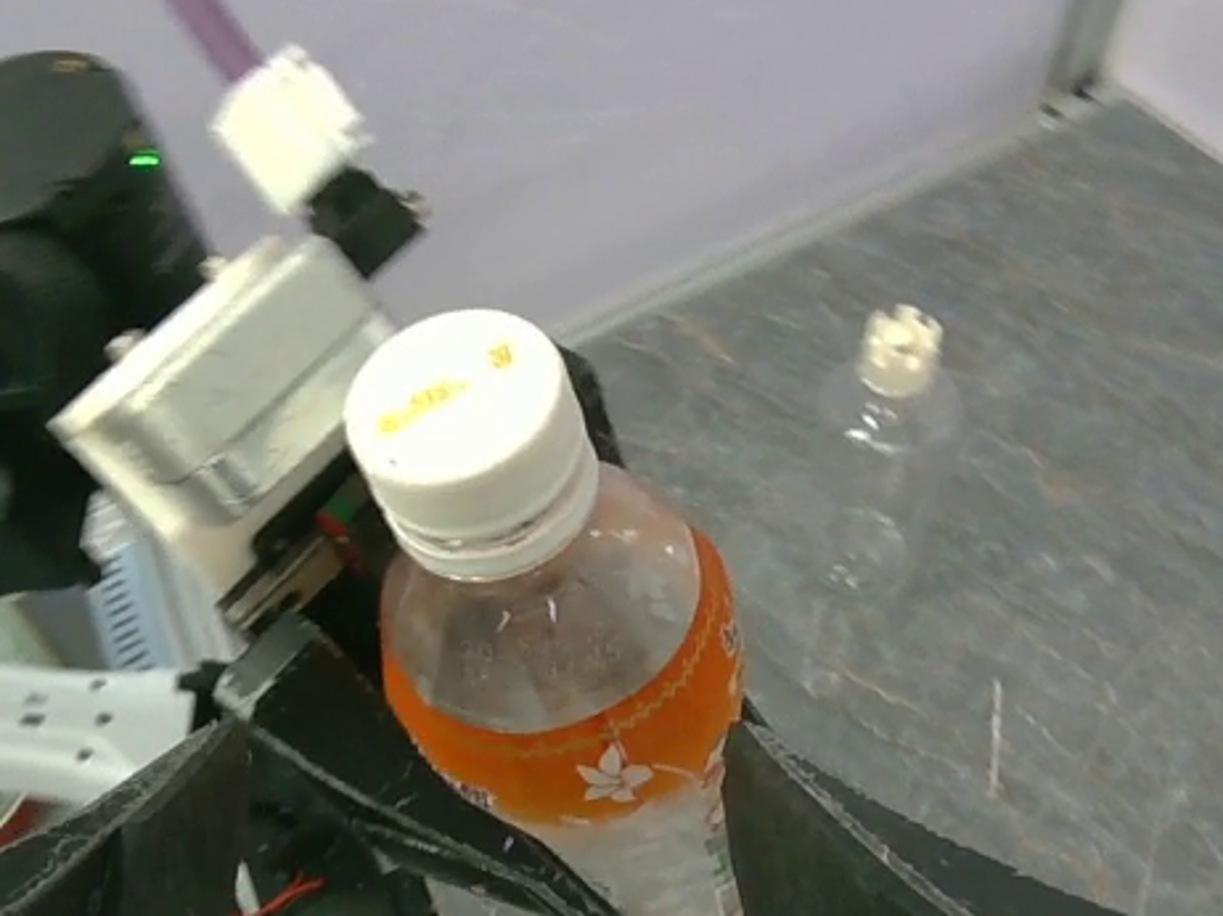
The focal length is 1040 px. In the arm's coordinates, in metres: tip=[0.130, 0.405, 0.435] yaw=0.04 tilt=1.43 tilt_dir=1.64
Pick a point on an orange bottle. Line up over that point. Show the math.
Orange bottle: pixel (565, 660)
Spot straight below the gripper: (521, 824)
Offset right in the picture ≈ 0.012 m
Offset up in the picture ≈ 0.015 m
Picture right, in the arm's axes = (cos(yaw), sin(yaw)) = (cos(0.04), sin(0.04)) = (0.999, 0.040)
Picture up, in the arm's axes = (-sin(yaw), cos(yaw)) = (-0.040, 0.999)
Move = offset right × picture right + offset up × picture up = 0.012 × (0.999, 0.040) + 0.015 × (-0.040, 0.999) = (0.011, 0.015) m
Target = tip + move = (0.130, 0.405) + (0.011, 0.015) = (0.141, 0.420) m
Distance to move = √(0.011² + 0.015²) = 0.019 m
Lined up to begin with (within 0.02 m)? 0.019 < 0.02, so yes
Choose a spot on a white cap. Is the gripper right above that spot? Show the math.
White cap: pixel (464, 427)
Spot straight below the gripper: (521, 824)
Offset right in the picture ≈ 0.005 m (measured in the arm's xy plane; from this camera angle, the point appears left of the landing spot)
Offset up in the picture ≈ 0.026 m
Picture right, in the arm's axes = (cos(yaw), sin(yaw)) = (cos(0.04), sin(0.04)) = (0.999, 0.040)
Picture up, in the arm's axes = (-sin(yaw), cos(yaw)) = (-0.040, 0.999)
Move = offset right × picture right + offset up × picture up = 0.005 × (0.999, 0.040) + 0.026 × (-0.040, 0.999) = (0.004, 0.026) m
Target = tip + move = (0.130, 0.405) + (0.004, 0.026) = (0.134, 0.431) m
Distance to move = √(0.004² + 0.026²) = 0.026 m
Lined up (within 0.02 m)? 0.026 ≥ 0.02, so no
